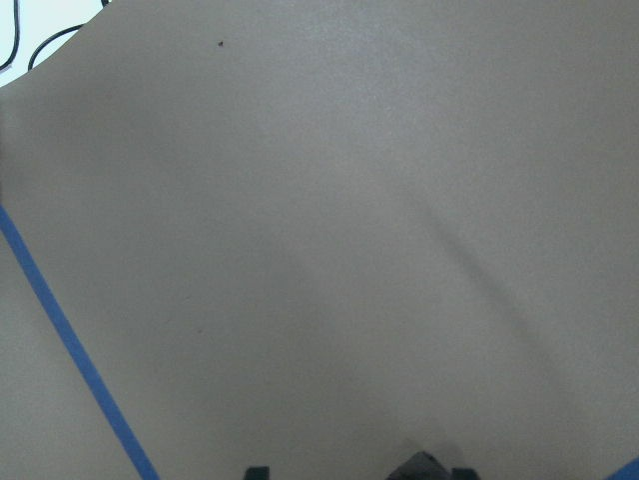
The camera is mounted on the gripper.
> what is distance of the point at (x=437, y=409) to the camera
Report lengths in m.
Approx. 0.241 m
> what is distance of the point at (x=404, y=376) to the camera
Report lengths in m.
Approx. 0.246 m
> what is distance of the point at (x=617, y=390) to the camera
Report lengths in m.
Approx. 0.228 m
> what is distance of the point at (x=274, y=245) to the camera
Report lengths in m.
Approx. 0.268 m
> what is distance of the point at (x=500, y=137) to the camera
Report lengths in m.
Approx. 0.253 m
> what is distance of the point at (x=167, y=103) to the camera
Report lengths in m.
Approx. 0.294 m
